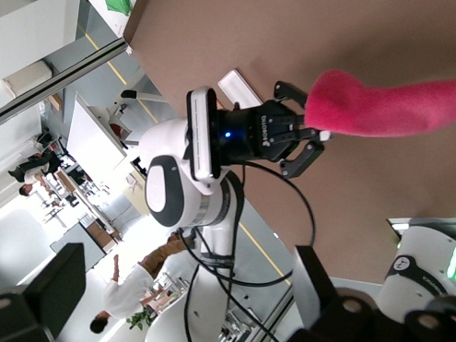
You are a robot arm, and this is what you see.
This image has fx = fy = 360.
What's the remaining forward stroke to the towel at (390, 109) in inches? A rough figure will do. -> To be level with the towel at (390, 109), the gripper must still advance 11 inches.
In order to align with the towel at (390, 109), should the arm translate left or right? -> The towel at (390, 109) is positioned to the gripper's right.
